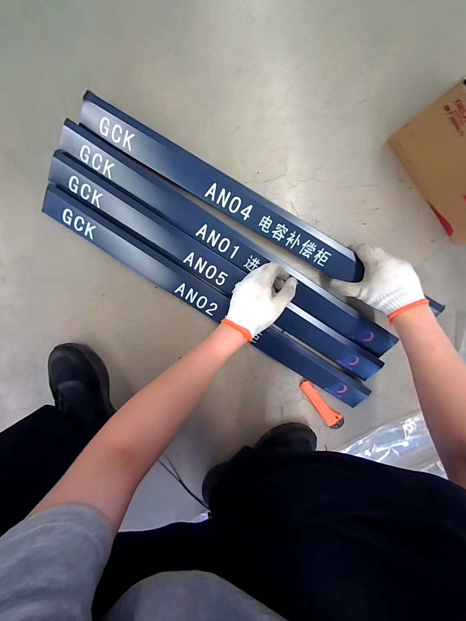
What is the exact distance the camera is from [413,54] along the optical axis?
1.545 ft

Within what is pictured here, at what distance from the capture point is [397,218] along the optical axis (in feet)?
1.724

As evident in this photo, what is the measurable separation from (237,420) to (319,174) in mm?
581

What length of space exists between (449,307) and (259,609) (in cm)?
64.4

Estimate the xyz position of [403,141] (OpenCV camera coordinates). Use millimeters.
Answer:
(322, -320, 473)

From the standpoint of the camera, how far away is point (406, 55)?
472 mm

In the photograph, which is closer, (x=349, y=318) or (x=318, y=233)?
(x=318, y=233)

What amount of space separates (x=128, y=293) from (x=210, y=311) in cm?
18.7

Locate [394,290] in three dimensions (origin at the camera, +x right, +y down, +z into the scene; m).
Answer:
(0.283, -0.035, 0.437)

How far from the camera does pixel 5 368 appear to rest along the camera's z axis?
0.576 meters

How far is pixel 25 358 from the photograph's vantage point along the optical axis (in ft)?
1.870

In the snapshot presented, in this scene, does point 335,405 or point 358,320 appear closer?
point 358,320

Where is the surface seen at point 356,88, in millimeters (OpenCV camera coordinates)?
(244, -438, 493)

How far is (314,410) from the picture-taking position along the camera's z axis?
599 millimetres

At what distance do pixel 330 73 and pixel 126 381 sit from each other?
766 mm

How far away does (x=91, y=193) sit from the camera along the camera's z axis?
0.490 m

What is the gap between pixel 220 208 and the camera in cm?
48.9

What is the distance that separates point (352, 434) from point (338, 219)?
1.689 feet

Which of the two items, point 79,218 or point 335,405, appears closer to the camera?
point 79,218

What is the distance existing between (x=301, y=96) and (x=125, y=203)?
16.03 inches

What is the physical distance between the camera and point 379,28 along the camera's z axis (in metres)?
0.469
